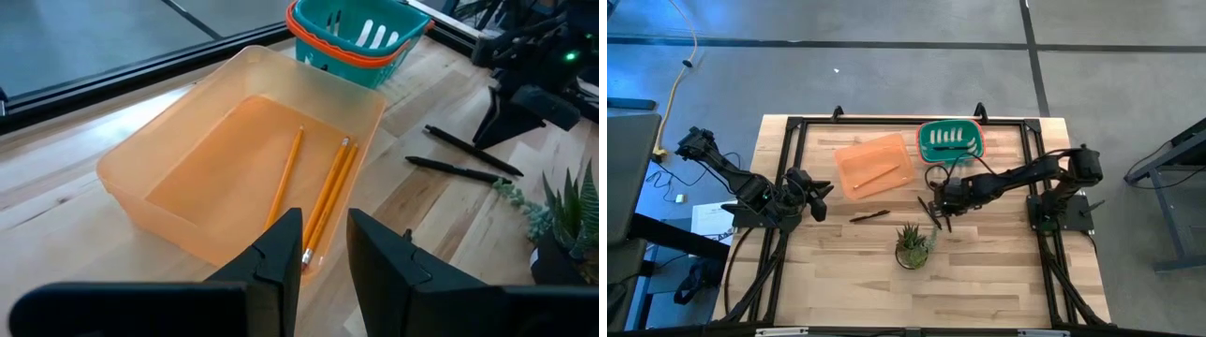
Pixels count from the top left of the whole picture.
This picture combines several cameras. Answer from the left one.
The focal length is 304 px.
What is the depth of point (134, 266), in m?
0.248
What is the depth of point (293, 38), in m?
0.557
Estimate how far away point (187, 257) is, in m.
0.261
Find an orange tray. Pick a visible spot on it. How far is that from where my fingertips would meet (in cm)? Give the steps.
Where the fingertips would meet: at (329, 224), depth ≈ 11.0 cm
Orange tray: at (168, 122), depth ≈ 28.8 cm
Ahead = object depth − fingertip depth = 28.8 − 11.0 = 17.8 cm
Right of the fingertips ≈ -13.6 cm
Down from the fingertips ≈ -6.6 cm
Total distance = √(ahead² + right² + down²) = √(17.8² + (-13.6)² + (-6.6)²) = 23.4 cm
